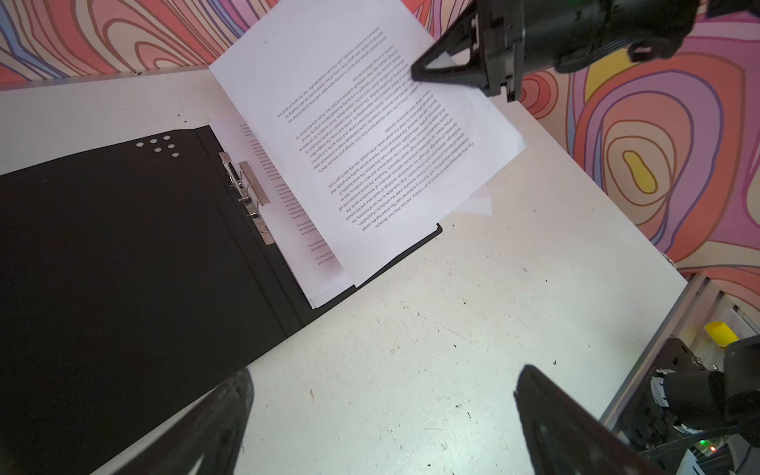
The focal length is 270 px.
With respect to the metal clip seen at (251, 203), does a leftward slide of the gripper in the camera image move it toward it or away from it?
toward it
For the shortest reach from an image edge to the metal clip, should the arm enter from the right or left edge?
left
